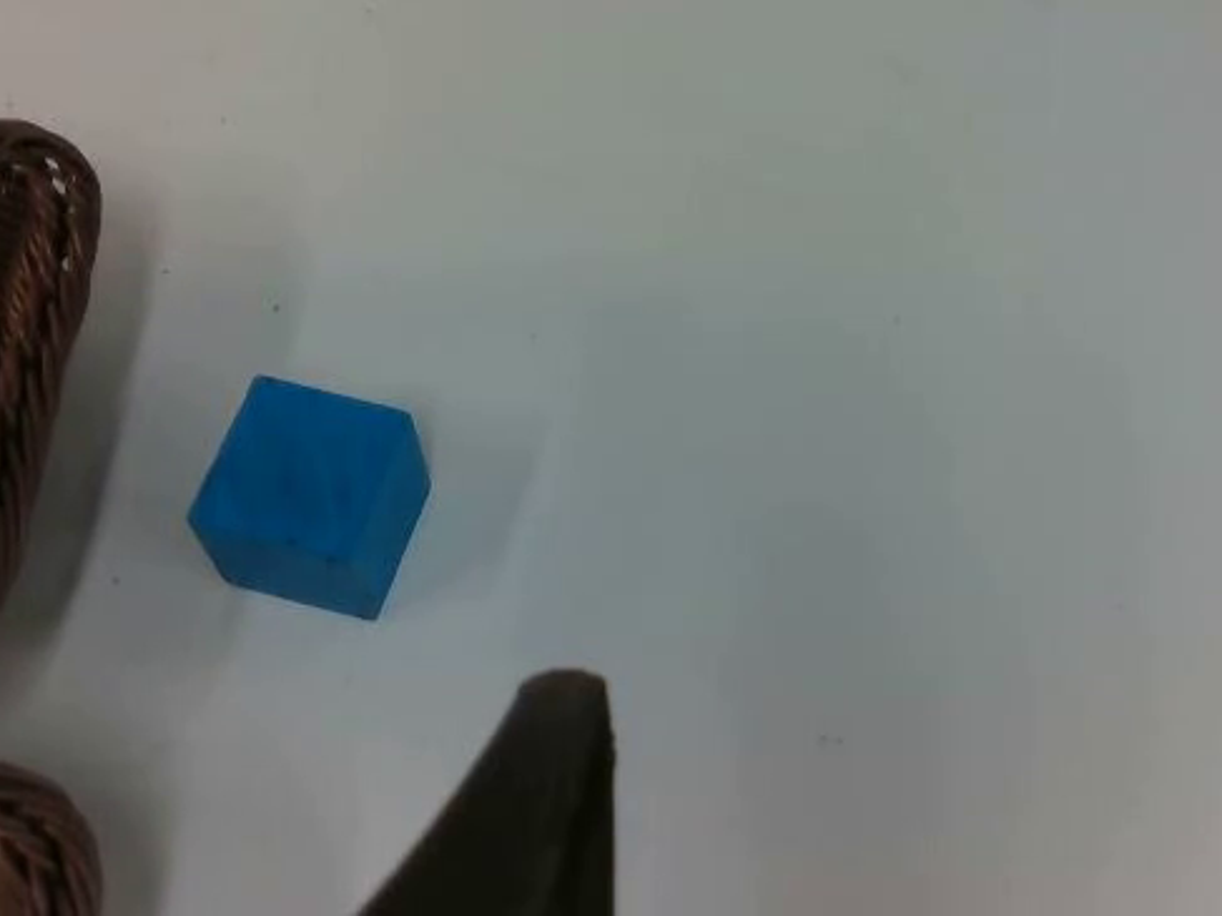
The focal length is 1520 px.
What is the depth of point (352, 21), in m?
0.593
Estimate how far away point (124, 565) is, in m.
0.472
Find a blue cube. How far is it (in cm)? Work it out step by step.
Location: (317, 483)
Edges: (210, 469), (414, 523)
Size in the image = sqrt((414 - 210)^2 + (523 - 469)^2) = 211 px
Real size: about 6.4 cm
Depth = focal length * real size / size in the image = 1520 * 6.4 / 211 = 46.1 cm
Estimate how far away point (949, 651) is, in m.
0.464
